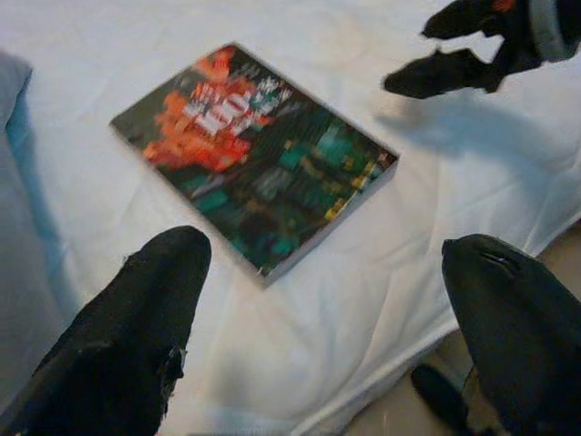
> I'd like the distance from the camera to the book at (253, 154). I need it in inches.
11.8
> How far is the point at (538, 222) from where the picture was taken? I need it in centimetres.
31.5
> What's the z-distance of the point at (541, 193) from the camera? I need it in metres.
0.319
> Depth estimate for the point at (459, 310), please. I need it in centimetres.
8.9
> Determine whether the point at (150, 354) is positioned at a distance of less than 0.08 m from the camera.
yes
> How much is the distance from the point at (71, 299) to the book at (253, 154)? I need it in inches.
6.5
